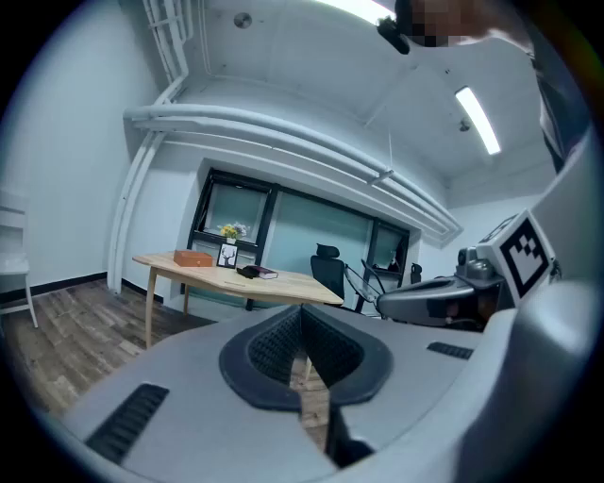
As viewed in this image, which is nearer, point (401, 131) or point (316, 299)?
point (316, 299)

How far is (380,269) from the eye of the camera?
233.7 cm

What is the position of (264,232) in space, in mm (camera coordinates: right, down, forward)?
(-455, -69, 1769)

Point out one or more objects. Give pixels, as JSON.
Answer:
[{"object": "table", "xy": [282, 280]}]

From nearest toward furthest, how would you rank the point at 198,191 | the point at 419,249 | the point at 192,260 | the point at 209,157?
1. the point at 192,260
2. the point at 209,157
3. the point at 198,191
4. the point at 419,249

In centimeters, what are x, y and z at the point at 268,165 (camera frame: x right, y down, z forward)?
(-37.7, -85.4, 154.7)

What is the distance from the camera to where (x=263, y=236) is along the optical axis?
176.5 centimetres

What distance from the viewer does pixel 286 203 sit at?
194.0 cm

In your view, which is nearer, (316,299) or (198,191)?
(316,299)

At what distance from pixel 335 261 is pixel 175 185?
2137 millimetres

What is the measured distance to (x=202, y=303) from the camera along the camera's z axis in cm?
155.4

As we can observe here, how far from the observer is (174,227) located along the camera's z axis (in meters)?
1.26

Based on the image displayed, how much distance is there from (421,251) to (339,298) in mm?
2334

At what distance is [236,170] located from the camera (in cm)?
160.0

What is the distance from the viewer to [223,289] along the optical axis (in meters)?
0.72

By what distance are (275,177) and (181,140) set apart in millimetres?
1336

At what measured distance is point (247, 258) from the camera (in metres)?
1.77

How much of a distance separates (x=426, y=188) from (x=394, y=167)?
0.93 meters
